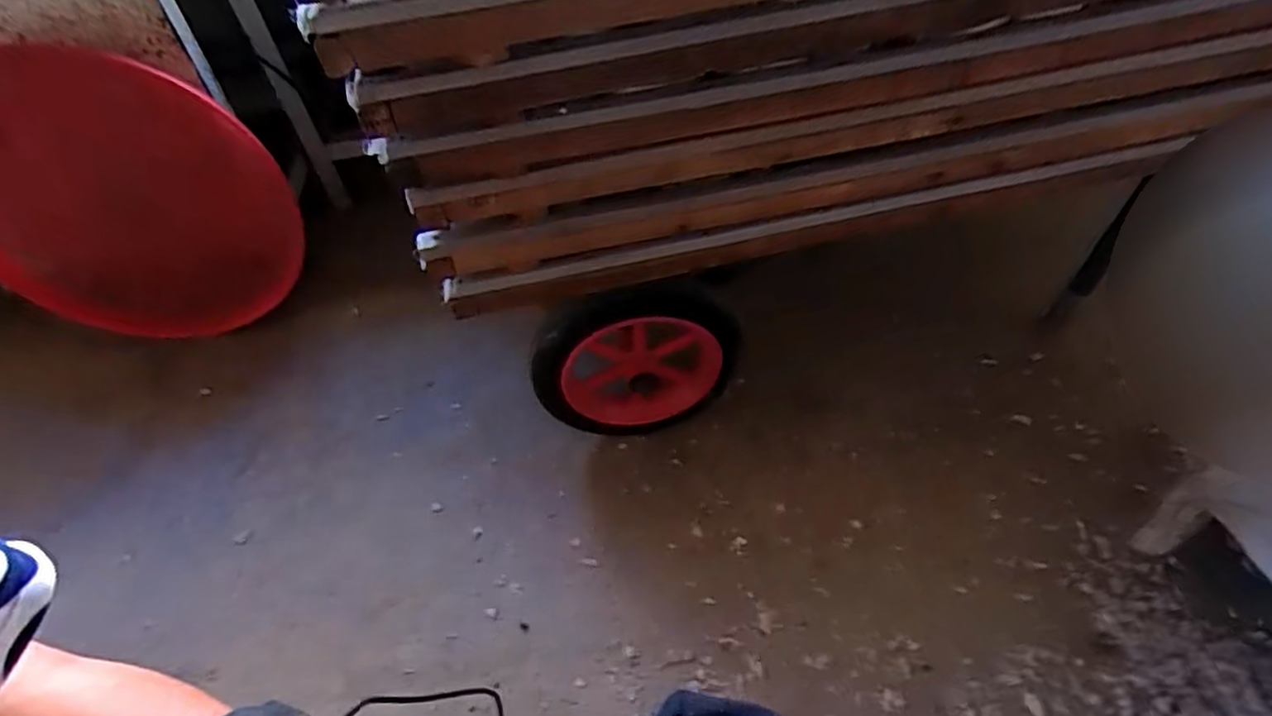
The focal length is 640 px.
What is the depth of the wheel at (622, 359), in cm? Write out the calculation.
Edges: (531, 359), (737, 359)
Physical size ≈ 28.2 cm
Apparent size = 737 − 531 = 206 px
Distance = focal length × physical size / apparent size = 640 × 28.2 / 206 = 87.6 cm
